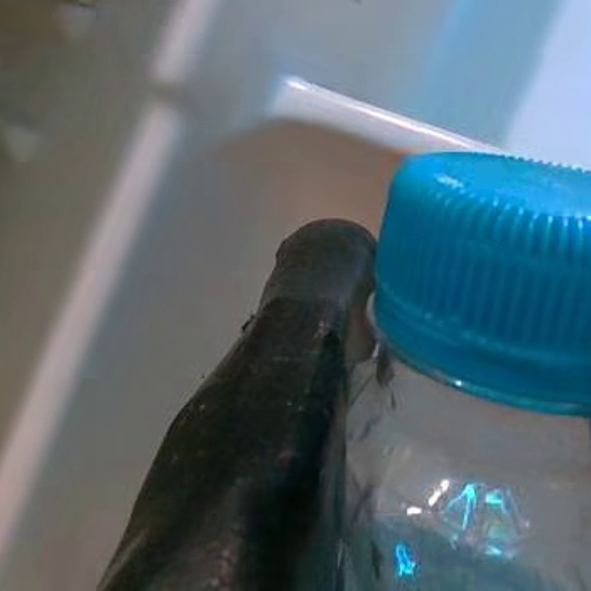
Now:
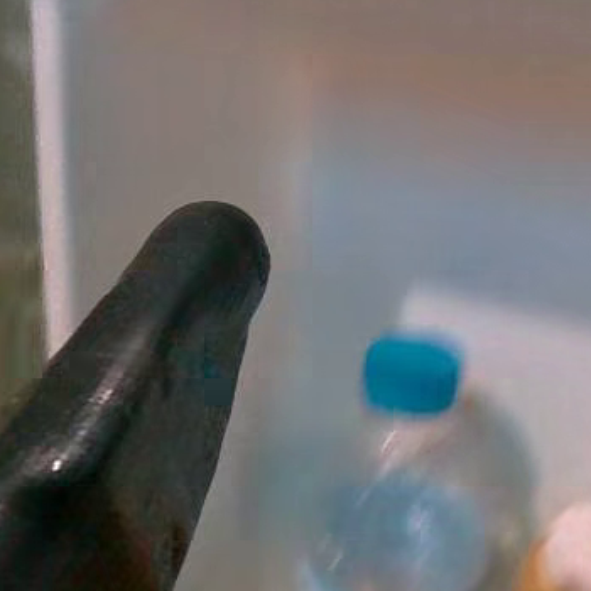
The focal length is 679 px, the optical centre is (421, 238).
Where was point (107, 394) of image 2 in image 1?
on the gripper
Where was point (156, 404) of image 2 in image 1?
on the gripper
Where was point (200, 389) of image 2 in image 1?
on the gripper
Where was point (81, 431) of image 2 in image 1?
on the gripper
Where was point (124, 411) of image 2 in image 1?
on the gripper
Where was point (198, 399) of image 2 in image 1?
on the gripper
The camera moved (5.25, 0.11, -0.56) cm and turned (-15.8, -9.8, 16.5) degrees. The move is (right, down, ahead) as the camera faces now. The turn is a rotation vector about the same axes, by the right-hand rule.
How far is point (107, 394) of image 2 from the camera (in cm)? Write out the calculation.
Same point in image 1: it moves with the camera, so can't triangulate
Estimated depth: about 6.0 cm
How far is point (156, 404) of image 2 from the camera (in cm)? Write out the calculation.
Same point in image 1: it moves with the camera, so can't triangulate
Estimated depth: about 6.4 cm
